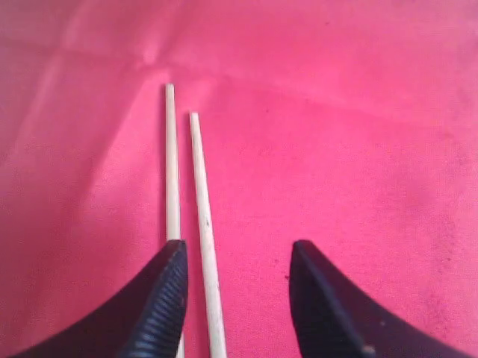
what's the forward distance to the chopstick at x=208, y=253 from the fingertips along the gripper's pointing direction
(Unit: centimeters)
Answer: 4.8 centimeters
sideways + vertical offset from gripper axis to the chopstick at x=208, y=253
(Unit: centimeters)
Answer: left 1.5 centimeters; down 2.6 centimeters
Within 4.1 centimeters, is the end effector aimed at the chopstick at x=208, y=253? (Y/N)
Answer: Y
